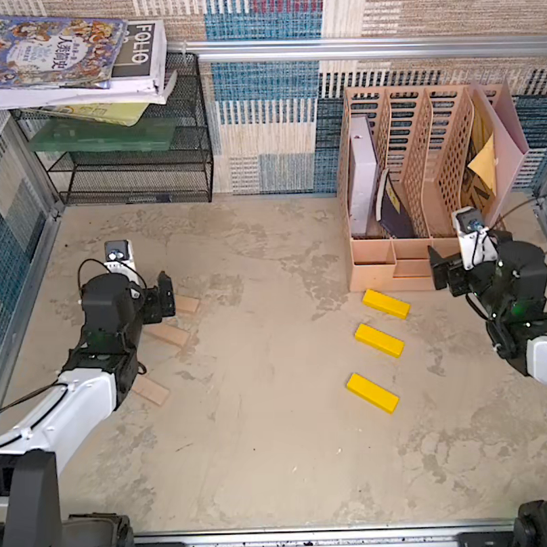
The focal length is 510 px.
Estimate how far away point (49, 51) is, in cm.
83.4
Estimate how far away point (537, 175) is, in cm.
123.9
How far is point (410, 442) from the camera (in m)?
0.870
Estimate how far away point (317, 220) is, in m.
1.191
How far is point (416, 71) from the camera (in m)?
1.029
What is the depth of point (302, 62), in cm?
101.0
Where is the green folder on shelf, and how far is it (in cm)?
(145, 135), 102.0 cm
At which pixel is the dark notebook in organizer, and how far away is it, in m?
(397, 216), 1.099 m
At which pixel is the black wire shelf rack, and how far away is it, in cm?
(183, 172), 121.2 cm
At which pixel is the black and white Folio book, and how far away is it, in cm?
(140, 75), 81.4 cm
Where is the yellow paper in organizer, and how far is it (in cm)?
(483, 163), 92.3 cm
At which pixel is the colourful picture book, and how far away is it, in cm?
(10, 53), 83.0 cm
